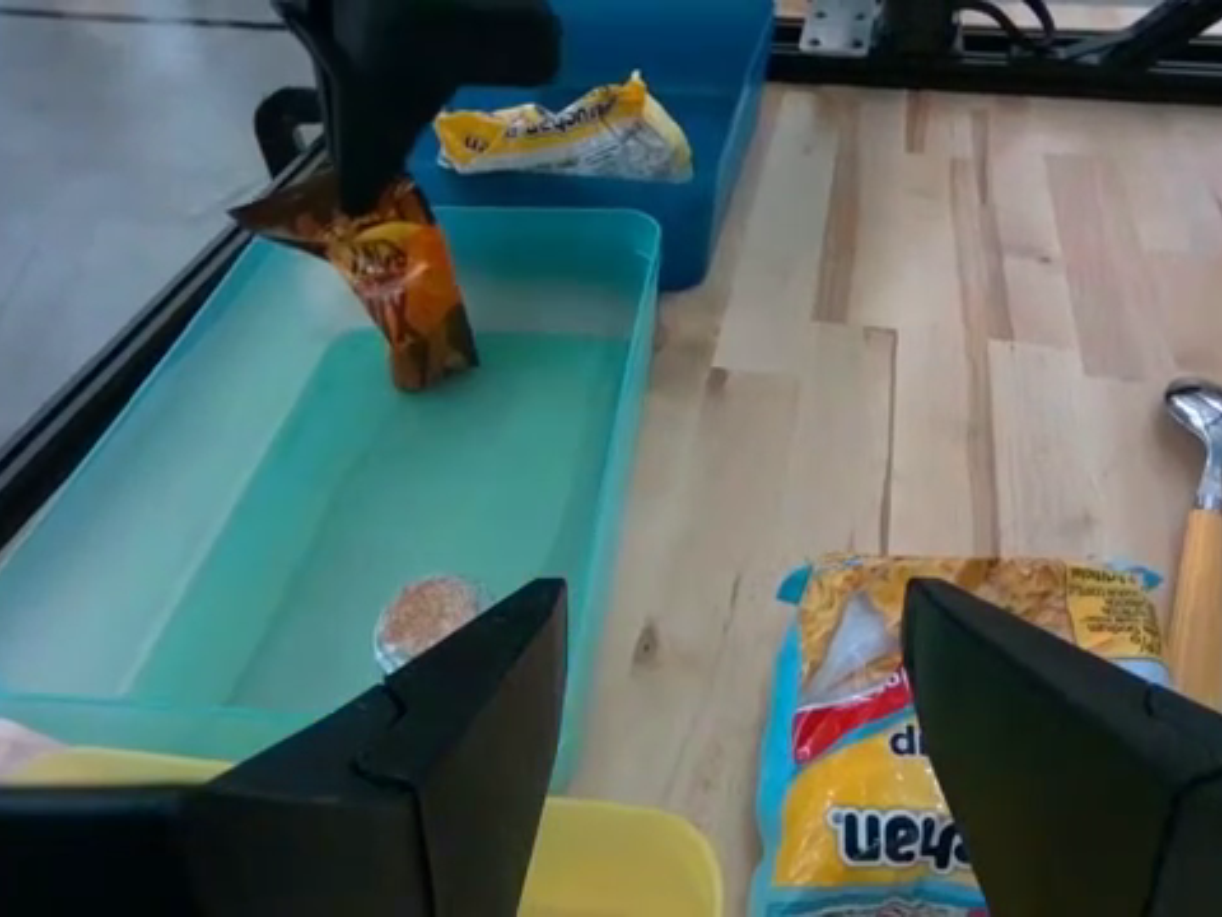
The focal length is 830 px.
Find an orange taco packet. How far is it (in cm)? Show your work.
Location: (380, 245)
Edge pixels: (305, 182), (477, 359)
Span in pixels = sqrt((477 - 305)**2 + (359 - 182)**2) = 247 px
Actual span ~ 10.6 cm
Depth = focal length * actual span / span in pixels = 830 * 10.6 / 247 = 35.6 cm
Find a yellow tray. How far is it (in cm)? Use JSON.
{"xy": [622, 864], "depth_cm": 22.2}
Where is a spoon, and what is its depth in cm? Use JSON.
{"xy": [1205, 406], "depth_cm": 35.7}
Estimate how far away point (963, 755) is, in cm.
8.9
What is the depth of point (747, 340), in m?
0.416
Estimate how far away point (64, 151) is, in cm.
247.2
